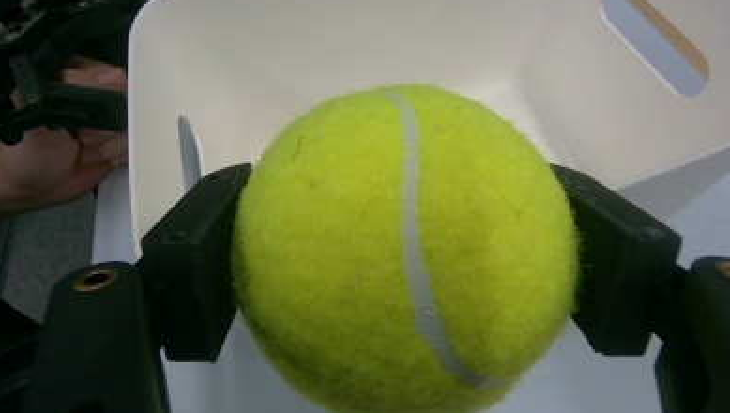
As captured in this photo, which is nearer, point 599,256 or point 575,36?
point 599,256

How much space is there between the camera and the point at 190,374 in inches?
10.12

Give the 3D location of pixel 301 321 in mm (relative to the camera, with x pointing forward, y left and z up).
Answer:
(68, 11, -19)

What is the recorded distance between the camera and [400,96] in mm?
77

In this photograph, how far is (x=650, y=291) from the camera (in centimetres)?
7.4

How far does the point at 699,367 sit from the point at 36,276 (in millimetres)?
1387

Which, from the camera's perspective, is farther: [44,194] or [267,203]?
[44,194]

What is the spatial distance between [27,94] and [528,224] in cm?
25.4

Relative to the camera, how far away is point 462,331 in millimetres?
66

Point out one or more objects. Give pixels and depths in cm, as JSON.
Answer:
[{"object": "yellow-green tennis ball", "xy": [400, 256], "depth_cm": 6.5}]

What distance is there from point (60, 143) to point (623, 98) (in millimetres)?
370

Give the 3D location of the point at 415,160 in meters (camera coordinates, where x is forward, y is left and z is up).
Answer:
(0.067, -0.008, 0.008)

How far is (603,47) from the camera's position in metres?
0.250

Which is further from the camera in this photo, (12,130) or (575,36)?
(575,36)

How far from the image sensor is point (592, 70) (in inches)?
10.36

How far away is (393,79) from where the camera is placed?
0.988ft

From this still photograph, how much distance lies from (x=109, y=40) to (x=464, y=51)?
25.1 cm

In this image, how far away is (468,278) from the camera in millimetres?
65
